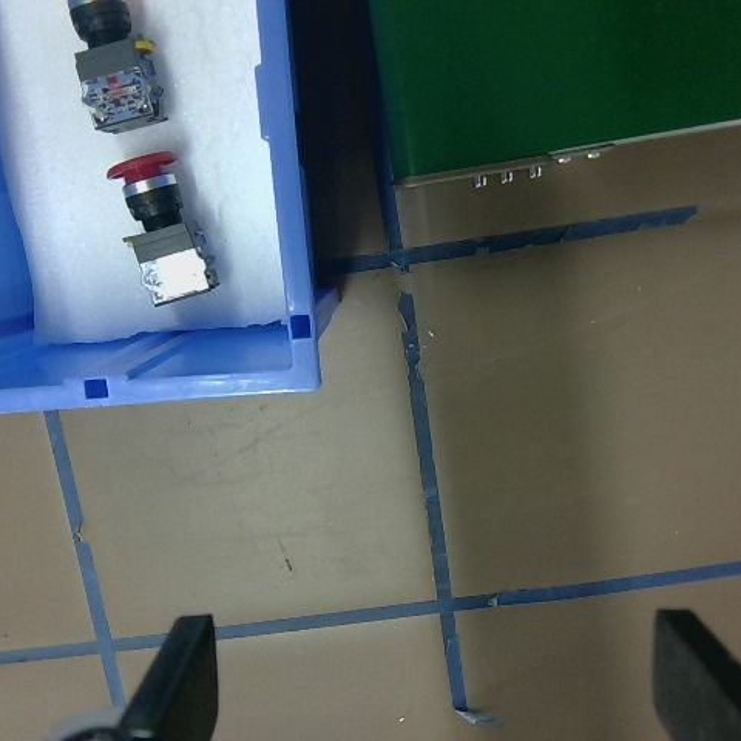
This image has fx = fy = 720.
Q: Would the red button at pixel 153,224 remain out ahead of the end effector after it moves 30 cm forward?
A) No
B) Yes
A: A) No
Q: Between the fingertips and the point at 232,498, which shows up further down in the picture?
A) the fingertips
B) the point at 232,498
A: A) the fingertips
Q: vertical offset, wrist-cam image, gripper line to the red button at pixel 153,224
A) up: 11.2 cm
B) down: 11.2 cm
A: A) up: 11.2 cm
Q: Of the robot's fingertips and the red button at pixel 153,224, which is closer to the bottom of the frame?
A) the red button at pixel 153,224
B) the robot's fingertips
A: B) the robot's fingertips
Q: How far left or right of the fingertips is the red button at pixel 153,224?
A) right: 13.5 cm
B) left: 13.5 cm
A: B) left: 13.5 cm
